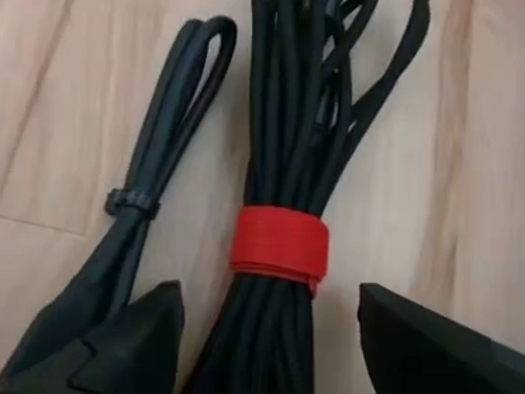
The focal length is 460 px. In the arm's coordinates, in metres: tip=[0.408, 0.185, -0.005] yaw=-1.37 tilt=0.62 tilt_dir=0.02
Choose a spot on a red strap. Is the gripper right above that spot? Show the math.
Red strap: pixel (280, 246)
Going straight down, the gripper lands at: (267, 299)
Gap right in the picture ≈ 0.000 m
Gap up in the picture ≈ 0.009 m
Picture right, in the arm's axes = (cos(yaw), sin(yaw)) = (cos(-1.37), sin(-1.37)) = (0.199, -0.980)
Picture up, in the arm's axes = (-sin(yaw), cos(yaw)) = (0.980, 0.199)
Move = gap right × picture right + gap up × picture up = 0.000 × (0.199, -0.980) + 0.009 × (0.980, 0.199) = (0.009, 0.002) m
Target = tip + move = (0.408, 0.185) + (0.009, 0.002) = (0.417, 0.187) m
Length of the move = √(0.009² + 0.002²) = 0.009 m
Lined up (within 0.02 m)? 0.009 < 0.02, so yes
